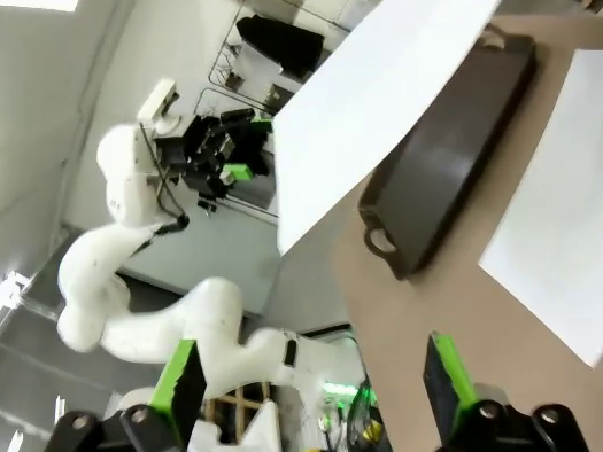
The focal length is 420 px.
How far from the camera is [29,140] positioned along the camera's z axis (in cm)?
290.5

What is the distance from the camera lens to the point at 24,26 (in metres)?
2.091

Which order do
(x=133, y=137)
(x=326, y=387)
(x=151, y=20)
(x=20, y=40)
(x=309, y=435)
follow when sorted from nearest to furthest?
(x=133, y=137) → (x=326, y=387) → (x=309, y=435) → (x=20, y=40) → (x=151, y=20)

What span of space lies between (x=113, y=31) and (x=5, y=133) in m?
1.737

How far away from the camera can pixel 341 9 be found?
377.6 cm

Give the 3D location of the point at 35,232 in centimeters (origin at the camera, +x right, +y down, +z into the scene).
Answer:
(-279.0, 7.5, 372.3)

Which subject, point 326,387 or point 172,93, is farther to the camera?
point 326,387

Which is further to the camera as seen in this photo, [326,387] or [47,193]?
[47,193]

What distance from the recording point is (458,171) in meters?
0.565

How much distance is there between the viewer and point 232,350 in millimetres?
787

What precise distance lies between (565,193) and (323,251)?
3.383m

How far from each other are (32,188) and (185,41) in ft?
6.931

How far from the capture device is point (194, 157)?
590mm

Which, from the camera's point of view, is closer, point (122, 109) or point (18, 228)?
point (18, 228)

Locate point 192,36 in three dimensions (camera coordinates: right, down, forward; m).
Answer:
(-1.128, -1.942, 3.850)

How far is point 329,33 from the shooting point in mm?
3871

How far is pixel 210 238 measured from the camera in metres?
4.765

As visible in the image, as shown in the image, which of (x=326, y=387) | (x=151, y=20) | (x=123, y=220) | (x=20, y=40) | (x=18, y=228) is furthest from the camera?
(x=151, y=20)

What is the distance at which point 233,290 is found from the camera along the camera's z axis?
86.4cm

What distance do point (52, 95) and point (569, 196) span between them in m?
3.752

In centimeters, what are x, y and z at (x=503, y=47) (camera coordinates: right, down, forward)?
(30.5, -27.0, 53.6)

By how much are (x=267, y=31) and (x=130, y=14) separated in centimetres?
153.5

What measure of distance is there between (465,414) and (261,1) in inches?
170.57
